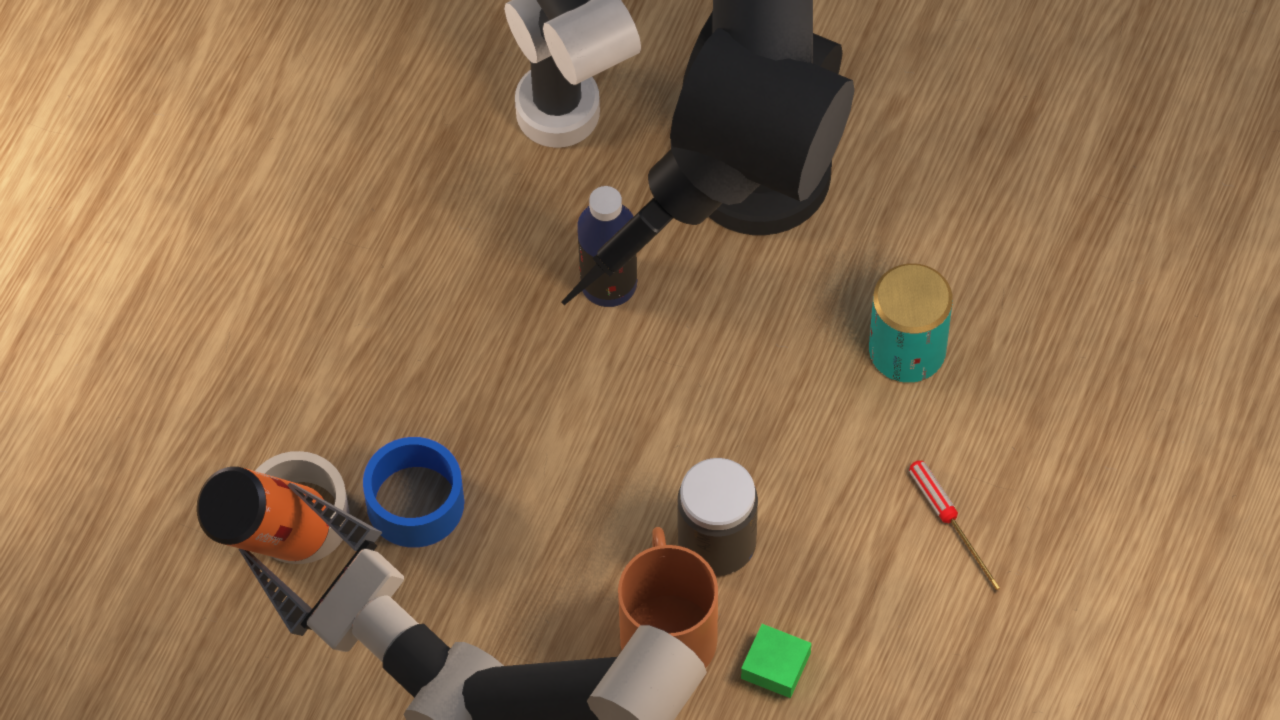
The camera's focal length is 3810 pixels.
Prompt: Measure how far the surface at (338, 319) and the surface at (635, 625) are from each other. [m] Digits only.
Response: 0.48

Prompt: Guess how far the can @ (259, 514) is from the lens. [m] Digits only.
Response: 3.17

Prompt: Please report the distance between the lens and the surface at (392, 530). [m] Digits only.
Response: 3.54

Prompt: Identify the one closer to the camera: the surface at (810, 149) or the bottle @ (593, 236).
Response: surface at (810, 149)

Prompt: which is nearer, the surface at (369, 547) or the surface at (166, 66)
Response: surface at (369, 547)

Prompt: What depth would a depth sensor at the camera report for the surface at (338, 319), in m? Digits only.
Response: 3.68

Prompt: How far is the screwdriver @ (942, 505) from where the picture was taken, in m? Digits only.
Response: 3.56

Prompt: What is the depth value of the jar @ (718, 514), in m? Digits only.
Response: 3.45

